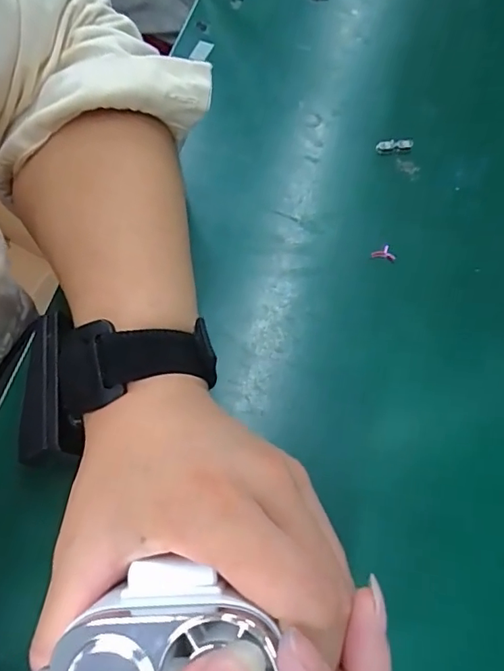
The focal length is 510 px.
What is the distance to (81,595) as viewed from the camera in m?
0.163

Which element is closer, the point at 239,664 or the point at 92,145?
the point at 239,664

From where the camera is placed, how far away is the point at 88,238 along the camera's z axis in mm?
228

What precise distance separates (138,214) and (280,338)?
0.344 feet

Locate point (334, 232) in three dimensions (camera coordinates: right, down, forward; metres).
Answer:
(0.052, -0.066, 0.324)

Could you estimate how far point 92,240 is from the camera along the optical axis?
0.742 feet

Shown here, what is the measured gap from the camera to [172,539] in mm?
153

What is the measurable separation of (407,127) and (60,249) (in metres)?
0.252

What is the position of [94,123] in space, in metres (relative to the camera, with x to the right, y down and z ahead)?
(-0.077, -0.104, 0.249)

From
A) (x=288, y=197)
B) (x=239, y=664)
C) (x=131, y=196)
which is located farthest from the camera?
(x=288, y=197)

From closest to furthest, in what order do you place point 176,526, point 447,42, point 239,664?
point 239,664, point 176,526, point 447,42

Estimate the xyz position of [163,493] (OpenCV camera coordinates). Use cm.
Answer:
(-2.8, 4.9, 15.9)

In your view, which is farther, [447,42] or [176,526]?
[447,42]

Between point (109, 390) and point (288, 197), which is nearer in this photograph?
point (109, 390)

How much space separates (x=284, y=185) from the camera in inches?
13.13

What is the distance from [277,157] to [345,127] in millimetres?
56

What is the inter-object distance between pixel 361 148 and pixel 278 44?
119mm

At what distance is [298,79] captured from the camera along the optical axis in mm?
379

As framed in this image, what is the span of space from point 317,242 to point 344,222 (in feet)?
0.080

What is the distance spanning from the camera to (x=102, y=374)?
0.200 m

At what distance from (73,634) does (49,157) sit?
0.200 metres

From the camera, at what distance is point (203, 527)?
148mm

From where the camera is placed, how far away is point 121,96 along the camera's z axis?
0.243 metres
